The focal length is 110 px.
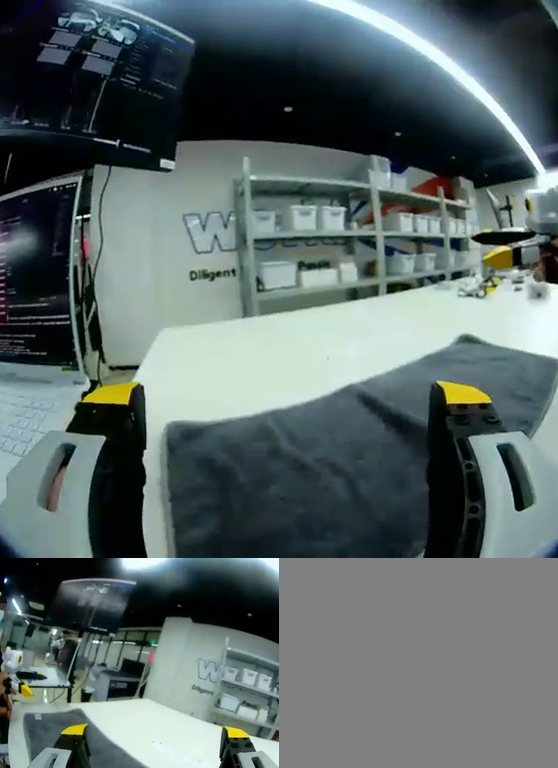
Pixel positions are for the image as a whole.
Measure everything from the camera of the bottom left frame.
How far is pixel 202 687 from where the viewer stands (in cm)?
226.8

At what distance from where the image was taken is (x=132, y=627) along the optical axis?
4.400m

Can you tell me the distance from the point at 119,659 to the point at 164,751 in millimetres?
4302

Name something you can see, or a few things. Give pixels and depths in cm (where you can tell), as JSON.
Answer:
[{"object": "table", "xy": [166, 736], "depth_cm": 49.6}, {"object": "towel", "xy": [112, 763], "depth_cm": 24.5}, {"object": "small white label", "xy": [37, 716]}]

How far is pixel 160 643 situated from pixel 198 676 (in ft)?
4.031

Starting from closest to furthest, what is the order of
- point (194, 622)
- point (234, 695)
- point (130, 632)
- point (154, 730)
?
point (154, 730), point (234, 695), point (194, 622), point (130, 632)

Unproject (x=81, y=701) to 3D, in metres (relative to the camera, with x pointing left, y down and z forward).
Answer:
(1.253, 0.767, 2.110)

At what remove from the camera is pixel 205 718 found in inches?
80.59

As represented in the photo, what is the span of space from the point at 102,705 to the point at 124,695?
1895 mm

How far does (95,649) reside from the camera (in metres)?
5.558

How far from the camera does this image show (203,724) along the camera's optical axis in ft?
2.368

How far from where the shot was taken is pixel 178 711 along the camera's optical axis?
8.034 ft

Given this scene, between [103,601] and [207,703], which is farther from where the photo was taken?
[207,703]

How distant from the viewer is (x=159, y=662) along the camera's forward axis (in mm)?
2826

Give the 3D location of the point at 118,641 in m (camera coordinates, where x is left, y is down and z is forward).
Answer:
(0.918, -0.931, 4.803)

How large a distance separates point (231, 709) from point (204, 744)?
5.963 feet

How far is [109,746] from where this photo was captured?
0.328 m

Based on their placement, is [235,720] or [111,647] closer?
[235,720]
